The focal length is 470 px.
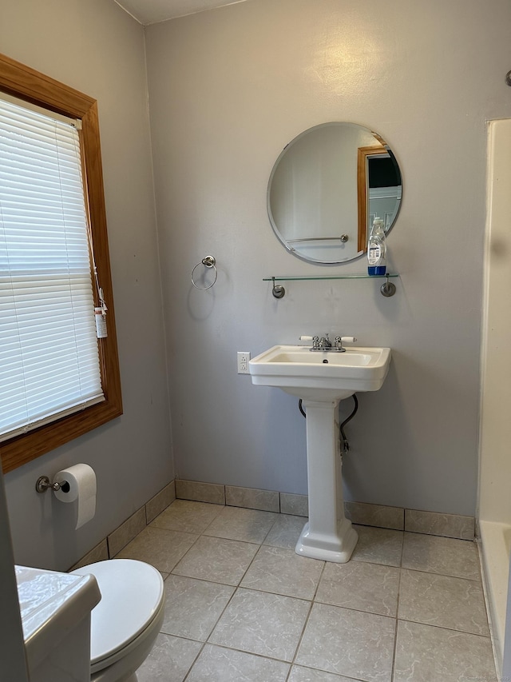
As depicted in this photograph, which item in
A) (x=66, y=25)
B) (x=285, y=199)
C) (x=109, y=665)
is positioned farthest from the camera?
(x=285, y=199)

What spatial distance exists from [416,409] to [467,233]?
831 millimetres

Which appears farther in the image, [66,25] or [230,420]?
[230,420]

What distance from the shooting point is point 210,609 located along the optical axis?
1.85 meters

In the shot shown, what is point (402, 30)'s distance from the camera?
2014 mm

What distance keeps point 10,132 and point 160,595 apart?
1.58 metres

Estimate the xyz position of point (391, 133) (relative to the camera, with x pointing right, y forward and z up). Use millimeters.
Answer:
(606, 2100, 921)

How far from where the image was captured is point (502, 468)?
213cm

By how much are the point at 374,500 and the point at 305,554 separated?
458 mm

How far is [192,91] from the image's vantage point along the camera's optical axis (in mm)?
2379

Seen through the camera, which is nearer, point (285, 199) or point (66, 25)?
point (66, 25)

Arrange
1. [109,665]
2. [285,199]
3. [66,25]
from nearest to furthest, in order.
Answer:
[109,665], [66,25], [285,199]

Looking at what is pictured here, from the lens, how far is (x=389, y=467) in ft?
7.60

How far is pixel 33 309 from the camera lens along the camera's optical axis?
1734mm

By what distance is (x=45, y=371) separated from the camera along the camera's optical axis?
180 cm

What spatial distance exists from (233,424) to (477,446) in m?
1.21

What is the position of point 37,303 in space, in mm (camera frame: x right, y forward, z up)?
(-812, 1759, 140)

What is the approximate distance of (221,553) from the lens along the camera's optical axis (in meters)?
2.21

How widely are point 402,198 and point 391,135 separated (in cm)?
28

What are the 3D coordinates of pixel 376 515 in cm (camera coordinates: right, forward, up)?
(61, 236, -87)

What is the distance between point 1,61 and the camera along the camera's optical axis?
1568mm

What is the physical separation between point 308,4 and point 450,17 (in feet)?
2.04

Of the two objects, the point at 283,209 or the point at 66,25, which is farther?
the point at 283,209
